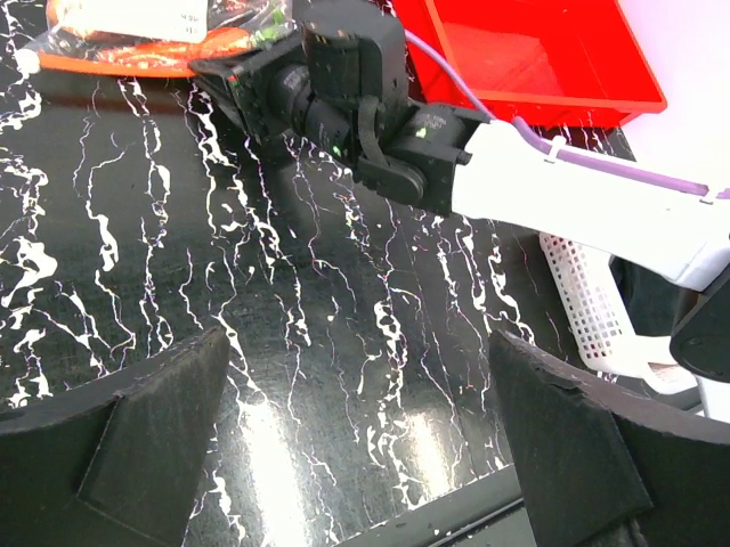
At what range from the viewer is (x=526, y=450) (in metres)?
0.118

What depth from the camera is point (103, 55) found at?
15.73 inches

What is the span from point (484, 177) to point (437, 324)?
219 mm

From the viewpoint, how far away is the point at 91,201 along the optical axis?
390 mm

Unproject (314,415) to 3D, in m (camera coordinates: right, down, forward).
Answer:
(-0.048, 0.127, 0.410)

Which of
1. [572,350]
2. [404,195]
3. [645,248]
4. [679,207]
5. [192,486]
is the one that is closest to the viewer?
[192,486]

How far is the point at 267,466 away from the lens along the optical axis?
0.381 m

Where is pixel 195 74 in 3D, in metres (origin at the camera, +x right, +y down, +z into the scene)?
(-0.166, -0.197, 0.428)

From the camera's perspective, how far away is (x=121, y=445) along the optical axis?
0.084 m

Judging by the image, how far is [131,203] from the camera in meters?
0.404

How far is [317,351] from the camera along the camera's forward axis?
43.1 cm

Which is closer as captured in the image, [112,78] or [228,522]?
[228,522]

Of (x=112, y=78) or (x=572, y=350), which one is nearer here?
(x=112, y=78)

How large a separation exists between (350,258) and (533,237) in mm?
274

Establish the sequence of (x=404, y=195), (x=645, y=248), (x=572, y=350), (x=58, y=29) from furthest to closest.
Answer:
(x=572, y=350) → (x=58, y=29) → (x=404, y=195) → (x=645, y=248)

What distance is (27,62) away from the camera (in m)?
0.385

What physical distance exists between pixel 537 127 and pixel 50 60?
2.028 ft

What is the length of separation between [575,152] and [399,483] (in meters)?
0.328

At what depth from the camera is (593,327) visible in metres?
0.527

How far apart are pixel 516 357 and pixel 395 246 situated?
1.261 ft

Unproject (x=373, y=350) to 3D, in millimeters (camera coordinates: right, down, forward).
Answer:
(7, 74, 455)

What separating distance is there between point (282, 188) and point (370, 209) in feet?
0.333
